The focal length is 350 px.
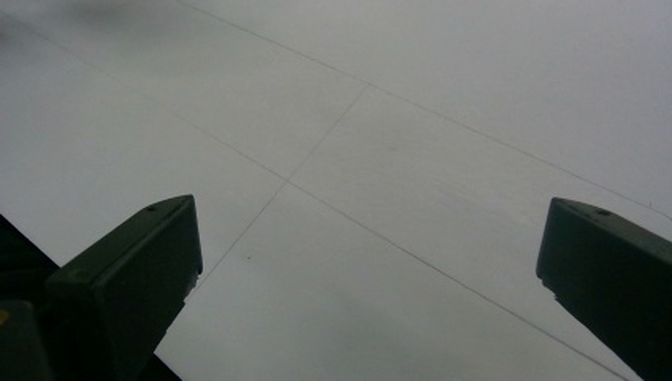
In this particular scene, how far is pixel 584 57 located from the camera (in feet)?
0.80

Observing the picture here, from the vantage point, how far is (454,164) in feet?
0.68

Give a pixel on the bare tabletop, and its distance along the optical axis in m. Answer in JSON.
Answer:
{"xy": [373, 119], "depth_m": 0.224}

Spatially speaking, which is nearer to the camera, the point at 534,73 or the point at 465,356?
the point at 465,356

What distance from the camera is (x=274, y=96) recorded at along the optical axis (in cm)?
23.7

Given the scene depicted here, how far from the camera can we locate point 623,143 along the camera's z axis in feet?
0.68

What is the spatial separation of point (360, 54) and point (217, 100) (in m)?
0.11

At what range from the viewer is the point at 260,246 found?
186 mm

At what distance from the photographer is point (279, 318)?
168 mm

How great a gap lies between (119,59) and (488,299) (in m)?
0.30

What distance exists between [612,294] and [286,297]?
13.4cm

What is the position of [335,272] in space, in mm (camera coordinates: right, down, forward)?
(0, 42, 178)

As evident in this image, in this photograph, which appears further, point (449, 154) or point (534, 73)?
point (534, 73)

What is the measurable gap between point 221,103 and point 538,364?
0.766ft

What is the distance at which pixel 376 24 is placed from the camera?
0.883 feet

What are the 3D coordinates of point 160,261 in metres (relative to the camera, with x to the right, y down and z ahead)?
(-0.037, 0.015, 0.072)

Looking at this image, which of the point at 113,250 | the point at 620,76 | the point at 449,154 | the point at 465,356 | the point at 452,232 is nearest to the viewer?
the point at 113,250

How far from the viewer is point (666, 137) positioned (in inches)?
8.22
